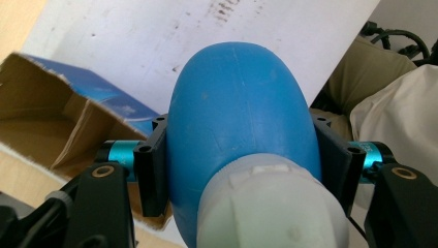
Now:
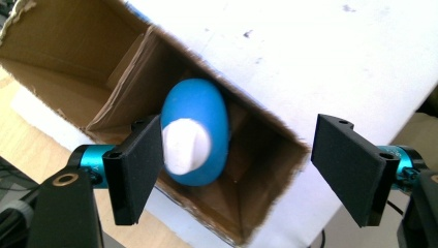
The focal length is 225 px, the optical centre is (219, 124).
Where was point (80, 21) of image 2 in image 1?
[35, 80]
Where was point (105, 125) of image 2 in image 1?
[65, 161]
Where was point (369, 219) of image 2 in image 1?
on the gripper
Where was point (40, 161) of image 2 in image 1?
[10, 178]
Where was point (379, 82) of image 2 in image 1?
hidden
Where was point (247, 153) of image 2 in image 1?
hidden
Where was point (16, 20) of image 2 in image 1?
out of view
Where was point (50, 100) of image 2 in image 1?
[21, 149]
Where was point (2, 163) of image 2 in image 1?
out of view
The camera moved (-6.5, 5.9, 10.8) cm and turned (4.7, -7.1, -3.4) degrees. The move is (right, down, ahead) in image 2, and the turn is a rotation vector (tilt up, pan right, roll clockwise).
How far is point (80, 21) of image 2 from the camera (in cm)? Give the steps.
Same point in image 1: (35, 80)
Lens distortion: small
With the camera's turn undone = (35, 80) rotated by (-4.7, 7.1, 3.4) degrees = (82, 93)
Disparity in y = 93 - 21 = 72 px
Pixels from centre = 93 - 124 = -31 px
Depth = (focal length × move down - pixels from centre × move ahead) / disparity = (225 × 5.9 - (-31) × 10.8) / 72 = (1327.5 - (-334.8)) / 72 = 1662.3 / 72 = 23.1 cm
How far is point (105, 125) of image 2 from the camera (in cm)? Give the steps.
Same point in image 1: (65, 161)
Lens distortion: small
With the camera's turn undone = (65, 161) rotated by (-4.7, 7.1, 3.4) degrees = (99, 169)
Disparity in y = 169 - 125 = 44 px
Pixels from centre = 169 - 124 = 45 px
Depth = (focal length × move down - pixels from centre × move ahead) / disparity = (225 × 5.9 - 45 × 10.8) / 44 = (1327.5 - 486) / 44 = 841.5 / 44 = 19.1 cm
